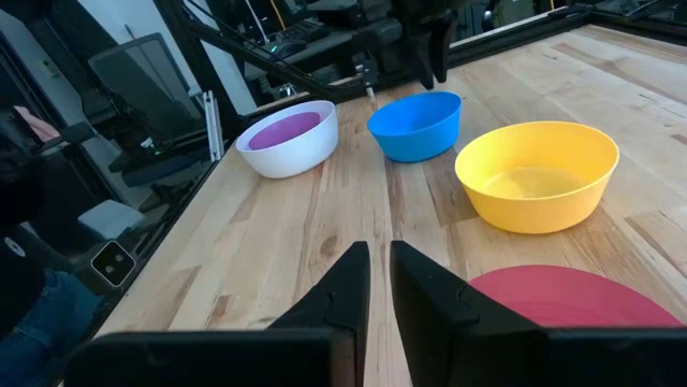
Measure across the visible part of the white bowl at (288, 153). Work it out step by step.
True size ≈ 14.3 cm
Edges: (246, 160), (337, 122)
Apparent size = sqrt((337 - 246)^2 + (160 - 122)^2) = 99 px
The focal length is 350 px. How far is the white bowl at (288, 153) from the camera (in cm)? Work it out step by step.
Distance from the camera = focal length * true size / apparent size = 350 * 14.3 / 99 = 50.6 cm
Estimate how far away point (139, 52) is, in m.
2.23
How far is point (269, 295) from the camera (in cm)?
32.4
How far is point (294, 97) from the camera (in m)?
0.80
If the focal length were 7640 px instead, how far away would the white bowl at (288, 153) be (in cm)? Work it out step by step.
Distance from the camera = focal length * true size / apparent size = 7640 * 14.3 / 99 = 1103.6 cm
